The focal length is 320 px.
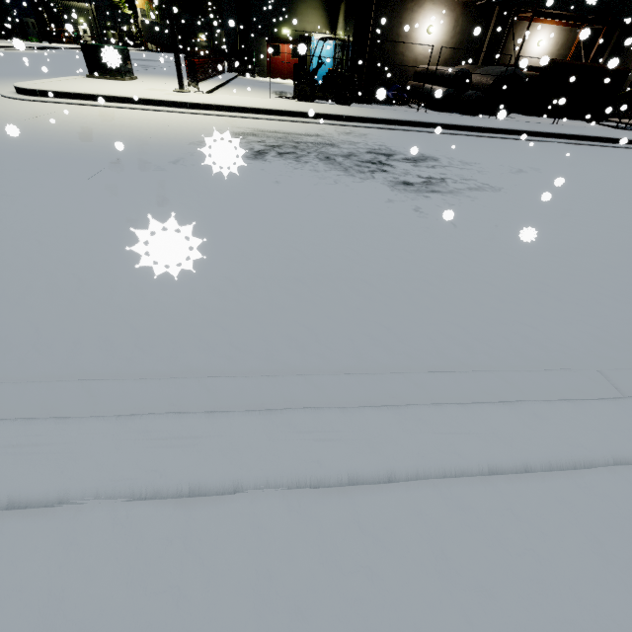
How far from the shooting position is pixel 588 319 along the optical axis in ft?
9.42

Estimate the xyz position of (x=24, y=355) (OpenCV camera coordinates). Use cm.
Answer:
(-188, 25, 203)

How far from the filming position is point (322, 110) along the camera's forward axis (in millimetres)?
11094

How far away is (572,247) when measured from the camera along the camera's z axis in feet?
13.5

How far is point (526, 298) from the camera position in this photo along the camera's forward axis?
3.07m

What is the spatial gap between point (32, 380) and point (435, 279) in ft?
10.8

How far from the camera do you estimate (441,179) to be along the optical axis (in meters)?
6.25

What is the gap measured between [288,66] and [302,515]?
31323 mm

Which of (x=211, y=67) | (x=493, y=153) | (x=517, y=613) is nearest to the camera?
(x=517, y=613)

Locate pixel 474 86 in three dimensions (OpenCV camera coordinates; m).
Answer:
(8.21, -11.89, 16.36)

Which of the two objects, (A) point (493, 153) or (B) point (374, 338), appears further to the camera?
(A) point (493, 153)

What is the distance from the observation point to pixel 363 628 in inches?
39.1

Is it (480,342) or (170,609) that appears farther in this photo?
(480,342)

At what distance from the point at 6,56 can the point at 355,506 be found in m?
34.5

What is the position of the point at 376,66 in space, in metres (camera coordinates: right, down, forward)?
(3.64, -14.96, 18.95)

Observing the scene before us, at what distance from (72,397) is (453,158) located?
8.90m

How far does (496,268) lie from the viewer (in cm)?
351

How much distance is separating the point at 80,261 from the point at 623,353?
476cm

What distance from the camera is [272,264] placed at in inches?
125

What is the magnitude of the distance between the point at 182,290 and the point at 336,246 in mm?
1724

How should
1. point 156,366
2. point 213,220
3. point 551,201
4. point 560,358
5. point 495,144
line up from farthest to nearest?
point 495,144
point 551,201
point 213,220
point 560,358
point 156,366

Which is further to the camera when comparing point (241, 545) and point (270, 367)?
point (270, 367)

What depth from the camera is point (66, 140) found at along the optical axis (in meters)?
6.17
